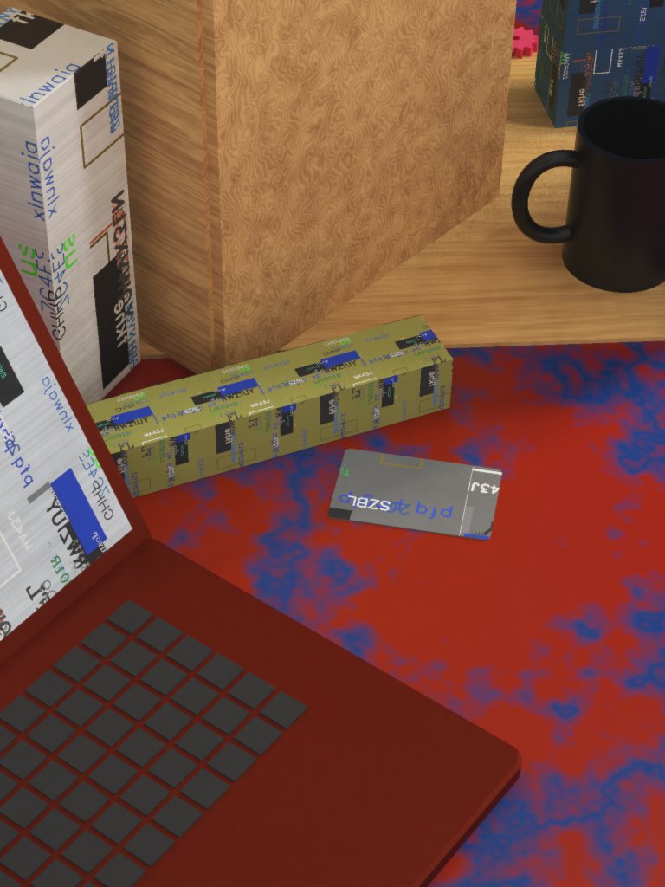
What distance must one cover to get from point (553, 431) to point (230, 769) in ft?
0.970

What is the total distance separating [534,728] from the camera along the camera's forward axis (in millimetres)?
891

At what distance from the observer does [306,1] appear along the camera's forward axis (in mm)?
954

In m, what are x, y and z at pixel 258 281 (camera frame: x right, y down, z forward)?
(-0.041, -0.089, 1.038)

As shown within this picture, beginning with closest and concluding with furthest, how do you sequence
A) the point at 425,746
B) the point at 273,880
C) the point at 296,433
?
the point at 273,880 < the point at 425,746 < the point at 296,433

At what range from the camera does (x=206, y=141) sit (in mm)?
958

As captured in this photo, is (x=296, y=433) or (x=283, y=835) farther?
(x=296, y=433)

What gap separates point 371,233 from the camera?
3.627ft

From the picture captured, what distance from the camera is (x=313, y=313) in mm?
1098

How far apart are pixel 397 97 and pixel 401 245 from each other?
0.358 ft

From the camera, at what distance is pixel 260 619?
3.027 feet

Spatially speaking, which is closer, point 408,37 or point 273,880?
point 273,880

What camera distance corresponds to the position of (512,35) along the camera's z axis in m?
1.122

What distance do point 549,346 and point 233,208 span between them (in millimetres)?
219

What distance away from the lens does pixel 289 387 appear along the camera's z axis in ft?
3.318

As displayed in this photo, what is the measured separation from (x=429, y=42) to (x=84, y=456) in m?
0.315

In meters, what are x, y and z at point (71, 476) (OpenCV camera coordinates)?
(-0.128, 0.016, 0.928)

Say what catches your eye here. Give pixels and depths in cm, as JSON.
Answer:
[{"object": "box", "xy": [274, 404], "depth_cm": 100.1}, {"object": "mug", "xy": [608, 196], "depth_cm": 108.8}]
